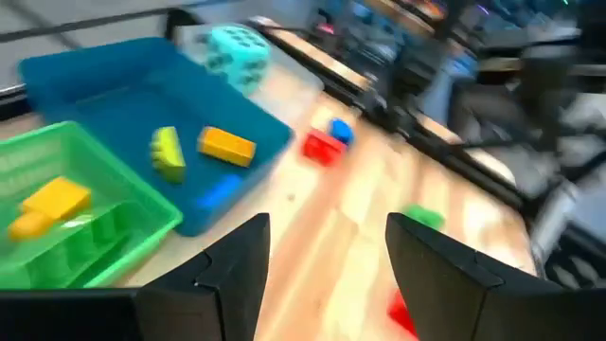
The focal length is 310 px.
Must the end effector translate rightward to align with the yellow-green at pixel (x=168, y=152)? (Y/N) N.
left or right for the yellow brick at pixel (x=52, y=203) left
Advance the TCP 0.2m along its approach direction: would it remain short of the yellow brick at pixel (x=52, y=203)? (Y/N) N.
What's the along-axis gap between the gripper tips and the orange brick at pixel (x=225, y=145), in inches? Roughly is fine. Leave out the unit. 12
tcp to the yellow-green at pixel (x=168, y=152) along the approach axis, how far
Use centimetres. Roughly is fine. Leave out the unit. 23
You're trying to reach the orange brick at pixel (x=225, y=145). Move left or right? left
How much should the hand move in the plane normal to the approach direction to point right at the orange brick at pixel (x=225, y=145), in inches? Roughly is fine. 5 to the left; 2 down
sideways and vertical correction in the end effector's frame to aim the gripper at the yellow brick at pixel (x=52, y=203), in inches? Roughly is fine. 9 to the left; 2 down
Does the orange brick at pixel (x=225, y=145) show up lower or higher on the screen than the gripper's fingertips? Higher.
